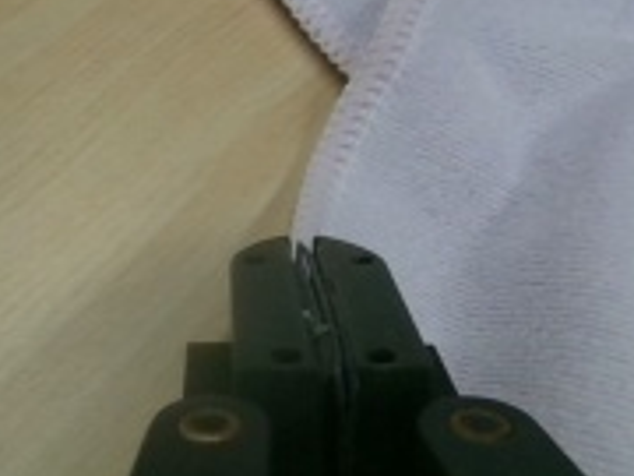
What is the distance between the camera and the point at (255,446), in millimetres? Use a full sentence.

Seen from the camera, the point at (255,446) lies at a depth of 67 millimetres.

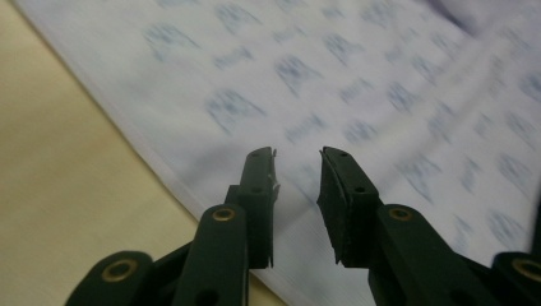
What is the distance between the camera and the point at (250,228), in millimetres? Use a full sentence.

Seen from the camera, the point at (250,228) lies at a depth of 77 millimetres.

